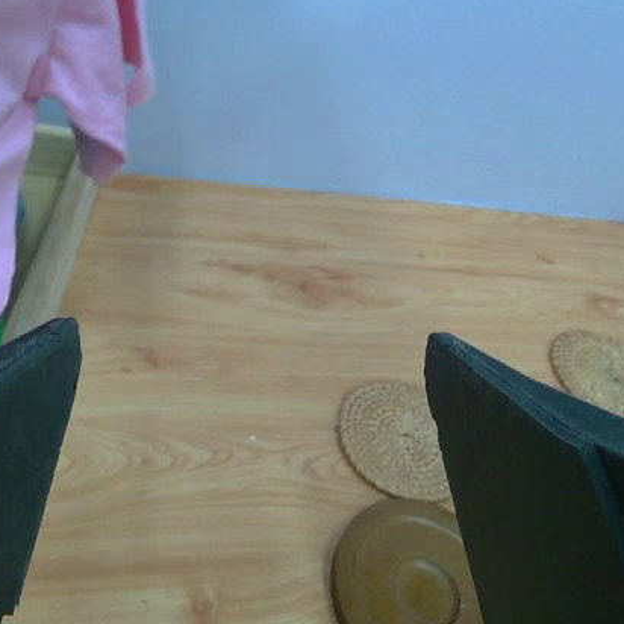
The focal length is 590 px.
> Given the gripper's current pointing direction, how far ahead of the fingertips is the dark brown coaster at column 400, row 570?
0.2 inches
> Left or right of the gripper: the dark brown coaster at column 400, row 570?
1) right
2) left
1
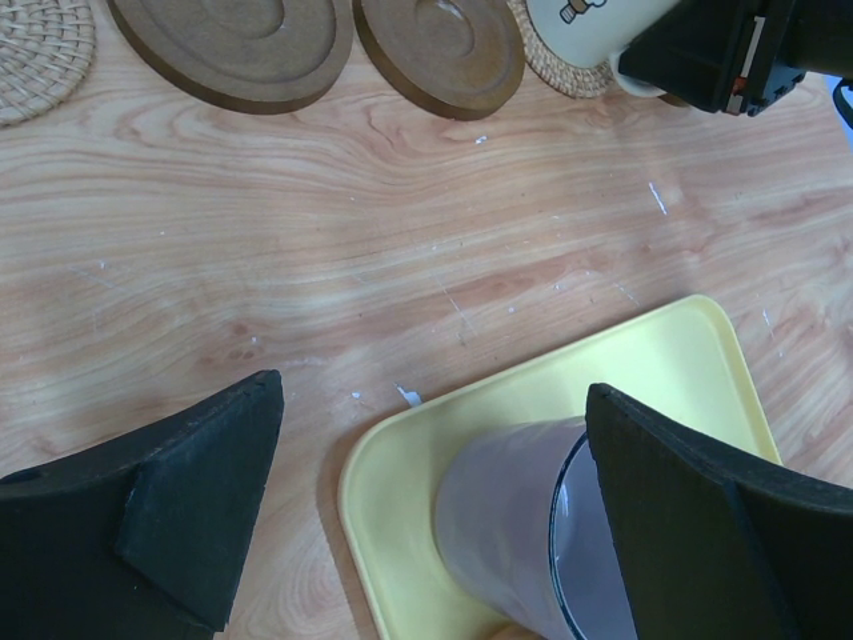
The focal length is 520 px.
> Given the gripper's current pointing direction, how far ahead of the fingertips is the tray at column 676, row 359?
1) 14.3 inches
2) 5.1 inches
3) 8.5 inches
2
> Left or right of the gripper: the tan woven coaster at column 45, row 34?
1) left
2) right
1
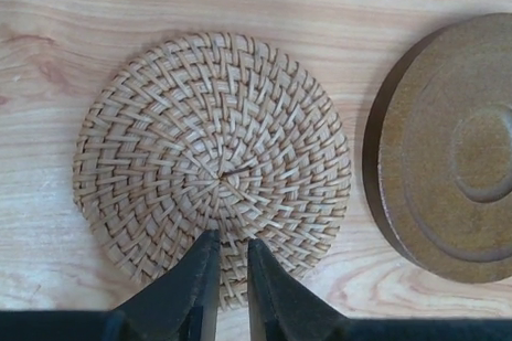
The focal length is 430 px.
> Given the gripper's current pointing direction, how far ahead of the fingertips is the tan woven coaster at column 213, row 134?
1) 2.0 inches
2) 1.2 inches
2
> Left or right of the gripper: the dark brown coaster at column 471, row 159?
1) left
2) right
2
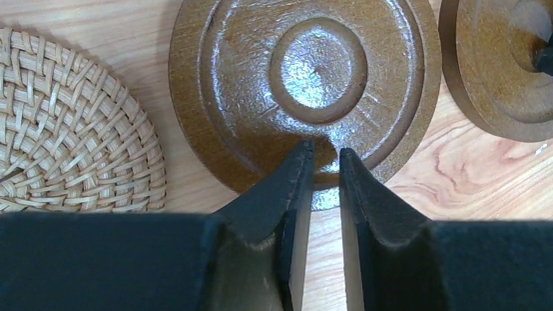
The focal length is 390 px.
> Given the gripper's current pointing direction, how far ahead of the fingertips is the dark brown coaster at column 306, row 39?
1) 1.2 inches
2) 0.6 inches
1
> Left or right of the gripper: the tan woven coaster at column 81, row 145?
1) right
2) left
2
